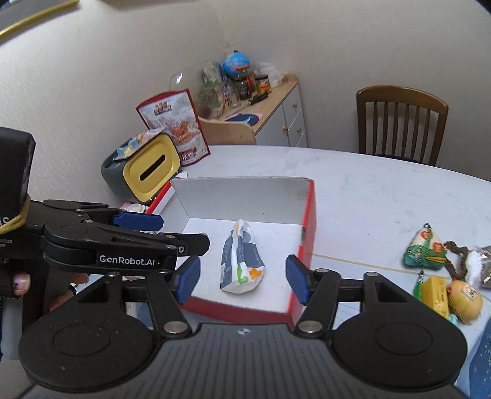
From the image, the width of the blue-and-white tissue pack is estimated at 7 centimeters.
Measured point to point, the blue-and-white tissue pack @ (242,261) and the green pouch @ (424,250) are 28 centimeters apart.
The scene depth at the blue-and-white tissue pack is 32 centimeters.
